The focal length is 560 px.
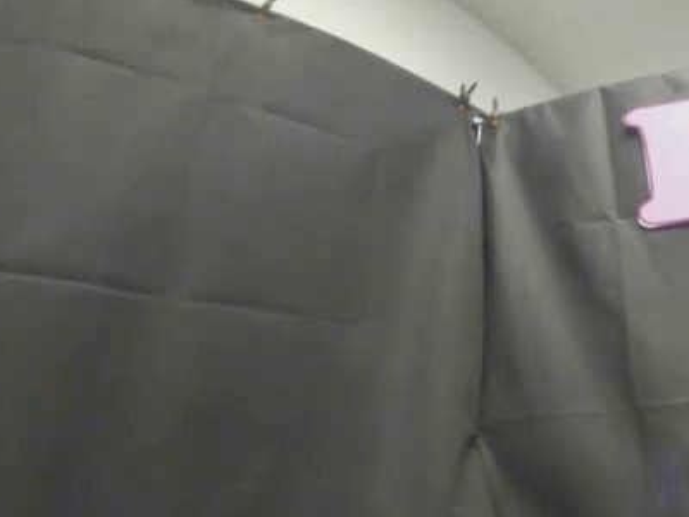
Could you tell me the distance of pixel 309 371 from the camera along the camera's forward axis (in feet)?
2.77

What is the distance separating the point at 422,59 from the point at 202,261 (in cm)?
164.1

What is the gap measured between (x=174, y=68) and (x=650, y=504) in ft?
3.85

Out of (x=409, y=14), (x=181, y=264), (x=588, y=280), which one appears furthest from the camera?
(x=409, y=14)

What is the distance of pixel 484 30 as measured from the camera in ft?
8.30

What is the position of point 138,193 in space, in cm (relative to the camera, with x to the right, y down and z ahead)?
(-31.3, -11.8, 77.4)

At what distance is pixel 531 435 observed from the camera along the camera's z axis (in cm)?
92.3

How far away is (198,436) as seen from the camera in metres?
0.69

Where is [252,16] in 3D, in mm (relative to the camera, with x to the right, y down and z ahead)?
(-243, -556, 1033)

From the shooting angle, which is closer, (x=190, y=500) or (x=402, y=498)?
(x=190, y=500)

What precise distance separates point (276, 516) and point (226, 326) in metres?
0.31

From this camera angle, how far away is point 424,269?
109.1cm

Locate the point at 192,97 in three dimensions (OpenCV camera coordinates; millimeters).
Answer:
(-283, -310, 887)

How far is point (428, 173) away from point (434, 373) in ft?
1.65

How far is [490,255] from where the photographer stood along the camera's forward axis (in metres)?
1.17

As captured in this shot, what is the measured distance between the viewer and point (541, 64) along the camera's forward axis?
2746 millimetres

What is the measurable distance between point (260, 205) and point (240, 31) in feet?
1.40

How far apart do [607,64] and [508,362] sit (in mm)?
2356

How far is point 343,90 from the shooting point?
1134mm

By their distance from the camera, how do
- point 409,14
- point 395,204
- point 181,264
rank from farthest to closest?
point 409,14, point 395,204, point 181,264

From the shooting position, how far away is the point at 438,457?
3.013ft

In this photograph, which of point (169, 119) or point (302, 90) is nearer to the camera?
point (169, 119)

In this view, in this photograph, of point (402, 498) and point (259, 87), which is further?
point (259, 87)
